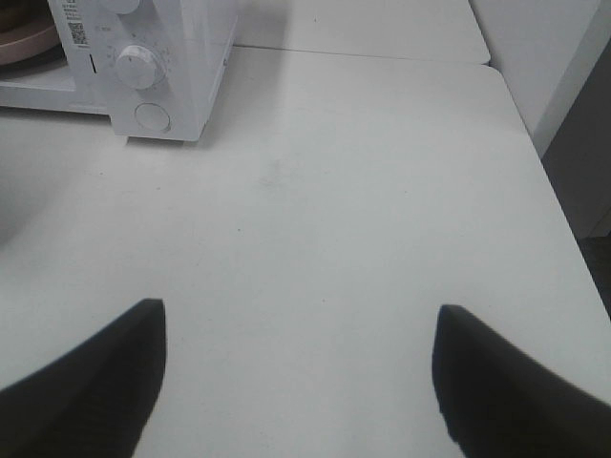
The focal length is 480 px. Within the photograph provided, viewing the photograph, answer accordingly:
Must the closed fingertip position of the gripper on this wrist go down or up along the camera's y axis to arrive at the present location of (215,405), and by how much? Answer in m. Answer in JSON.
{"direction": "down", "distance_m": 0.110}

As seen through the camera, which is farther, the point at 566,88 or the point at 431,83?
the point at 431,83

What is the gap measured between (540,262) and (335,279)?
0.648 ft

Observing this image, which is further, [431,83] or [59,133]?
[431,83]

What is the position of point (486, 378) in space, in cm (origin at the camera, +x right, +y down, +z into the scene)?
(3.6, 3.4, 9.6)

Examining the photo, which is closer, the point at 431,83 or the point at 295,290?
the point at 295,290

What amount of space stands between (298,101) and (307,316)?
12.09 inches

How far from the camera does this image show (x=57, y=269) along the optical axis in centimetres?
42.2

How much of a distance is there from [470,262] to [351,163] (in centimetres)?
16.8

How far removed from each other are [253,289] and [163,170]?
182 mm

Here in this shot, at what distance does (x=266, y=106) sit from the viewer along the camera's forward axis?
0.597m

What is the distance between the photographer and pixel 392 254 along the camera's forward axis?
0.450m

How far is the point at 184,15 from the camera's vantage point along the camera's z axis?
42.8cm

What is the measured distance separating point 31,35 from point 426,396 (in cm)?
53.9

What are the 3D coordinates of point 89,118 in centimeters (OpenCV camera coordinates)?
(-25.4, -10.8, 56.2)

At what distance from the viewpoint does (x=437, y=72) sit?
0.668m

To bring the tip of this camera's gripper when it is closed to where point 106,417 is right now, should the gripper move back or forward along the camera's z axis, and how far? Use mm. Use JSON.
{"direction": "back", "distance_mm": 38}

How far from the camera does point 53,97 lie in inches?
19.82

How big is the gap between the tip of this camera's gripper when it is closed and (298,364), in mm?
267

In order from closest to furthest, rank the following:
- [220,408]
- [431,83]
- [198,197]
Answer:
1. [220,408]
2. [198,197]
3. [431,83]

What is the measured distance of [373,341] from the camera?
38.9 cm

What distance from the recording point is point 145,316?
0.331 ft

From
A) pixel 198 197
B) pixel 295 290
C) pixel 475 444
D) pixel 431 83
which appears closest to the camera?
pixel 475 444

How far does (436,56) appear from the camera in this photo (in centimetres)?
69.7

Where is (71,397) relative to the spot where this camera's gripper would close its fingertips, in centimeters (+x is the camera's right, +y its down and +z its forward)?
(-3.5, -0.4, -4.9)

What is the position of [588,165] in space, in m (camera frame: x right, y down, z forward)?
(0.378, -0.061, 0.645)

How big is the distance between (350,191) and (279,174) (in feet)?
0.262
